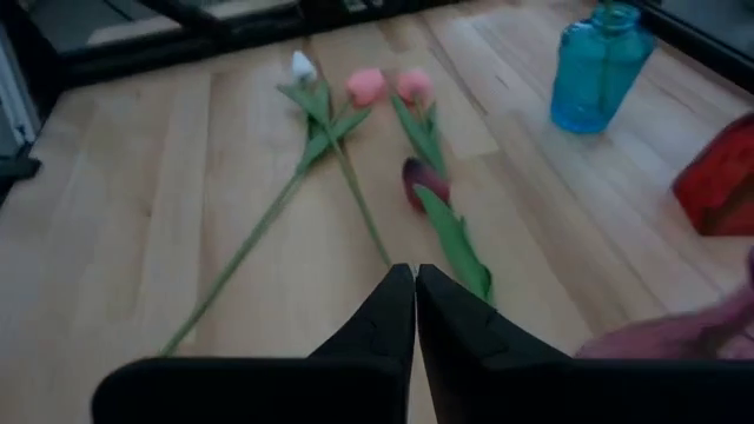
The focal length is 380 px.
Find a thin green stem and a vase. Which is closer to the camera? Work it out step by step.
Thin green stem: pixel (273, 211), depth: about 32.2 cm
Vase: pixel (606, 48), depth: about 29.3 cm
Depths: 29.3 < 32.2
Closer: vase
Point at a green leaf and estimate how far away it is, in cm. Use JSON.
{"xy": [473, 272], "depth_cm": 25.3}
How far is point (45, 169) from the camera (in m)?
0.390
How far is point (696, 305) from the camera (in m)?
0.237
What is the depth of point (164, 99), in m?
0.452
